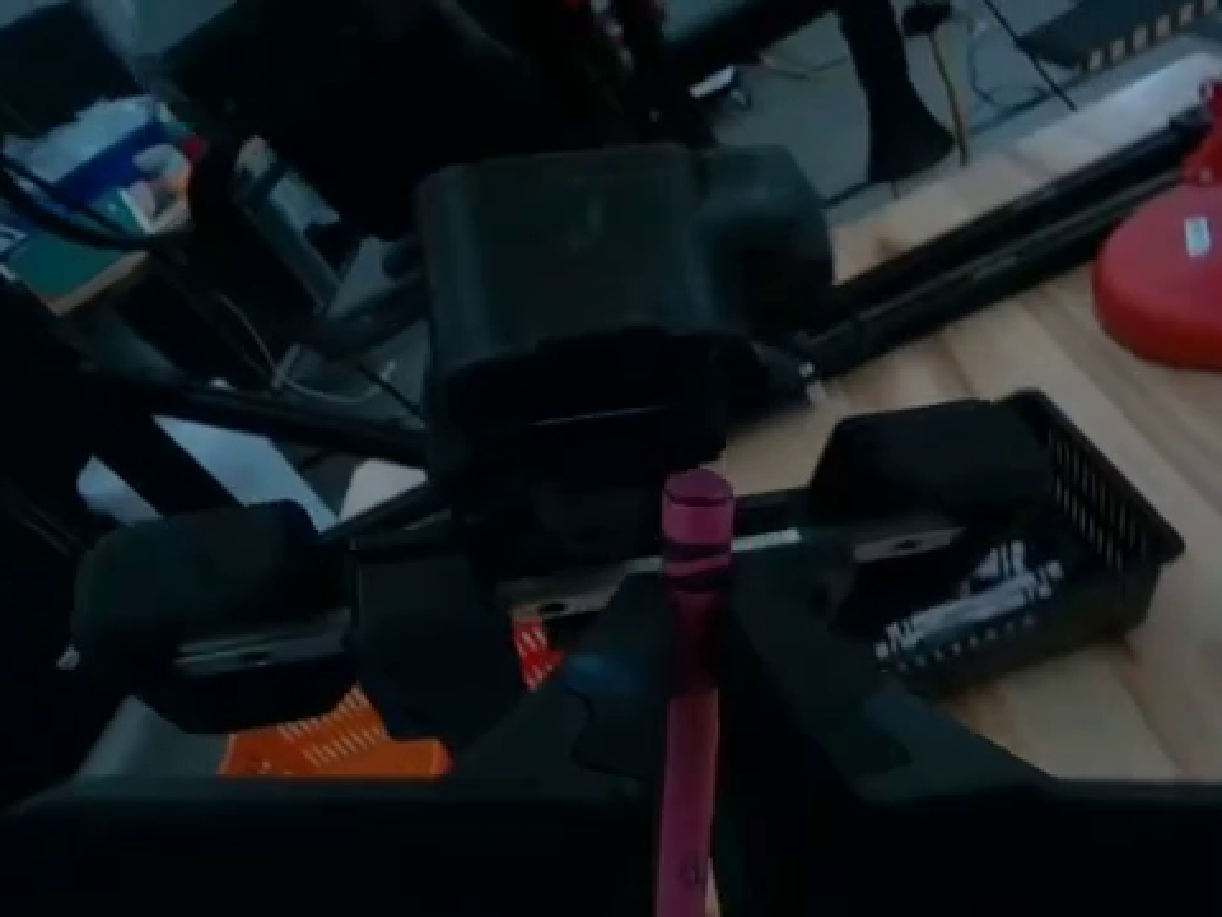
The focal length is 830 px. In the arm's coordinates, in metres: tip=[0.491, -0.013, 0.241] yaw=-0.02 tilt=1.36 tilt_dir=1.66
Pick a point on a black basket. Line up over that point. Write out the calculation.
Black basket: pixel (1098, 531)
Where the gripper would land: (691, 600)
Error right in the image ≈ 0.105 m
Error up in the image ≈ 0.180 m
Image right, in the arm's axes = (cos(yaw), sin(yaw)) = (cos(-0.02), sin(-0.02)) = (1.000, -0.020)
Image up, in the arm's axes = (-sin(yaw), cos(yaw)) = (0.020, 1.000)
Move = error right * image right + error up * image up = 0.105 * (1.000, -0.020) + 0.180 * (0.020, 1.000) = (0.109, 0.178) m
Target = tip + move = (0.491, -0.013) + (0.109, 0.178) = (0.600, 0.165) m
Distance to move = sqrt(0.109^2 + 0.178^2) = 0.209 m
Lined up to begin with (within 0.02 m)? 0.209 >= 0.02, so no
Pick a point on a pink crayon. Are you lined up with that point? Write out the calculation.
Pink crayon: pixel (696, 505)
Where the gripper would land: (691, 600)
Error right in the image ≈ 0.008 m
Error up in the image ≈ -0.002 m
Image right, in the arm's axes = (cos(yaw), sin(yaw)) = (cos(-0.02), sin(-0.02)) = (1.000, -0.020)
Image up, in the arm's axes = (-sin(yaw), cos(yaw)) = (0.020, 1.000)
Move = error right * image right + error up * image up = 0.008 * (1.000, -0.020) + (-0.002) * (0.020, 1.000) = (0.008, -0.002) m
Target = tip + move = (0.491, -0.013) + (0.008, -0.002) = (0.499, -0.015) m
Distance to move = sqrt(0.008^2 + (-0.002)^2) = 0.008 m
Lined up (within 0.02 m)? 0.008 < 0.02, so yes
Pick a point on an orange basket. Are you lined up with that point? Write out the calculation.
Orange basket: pixel (339, 742)
Where the gripper would land: (691, 600)
Error right in the image ≈ -0.305 m
Error up in the image ≈ 0.228 m (measured in the arm's xy plane; from this camera angle, the point appears below the landing spot)
Image right, in the arm's axes = (cos(yaw), sin(yaw)) = (cos(-0.02), sin(-0.02)) = (1.000, -0.020)
Image up, in the arm's axes = (-sin(yaw), cos(yaw)) = (0.020, 1.000)
Move = error right * image right + error up * image up = -0.305 * (1.000, -0.020) + 0.228 * (0.020, 1.000) = (-0.300, 0.234) m
Target = tip + move = (0.491, -0.013) + (-0.300, 0.234) = (0.191, 0.221) m
Distance to move = sqrt((-0.300)^2 + 0.234^2) = 0.380 m
Lined up (within 0.02 m)? 0.380 >= 0.02, so no
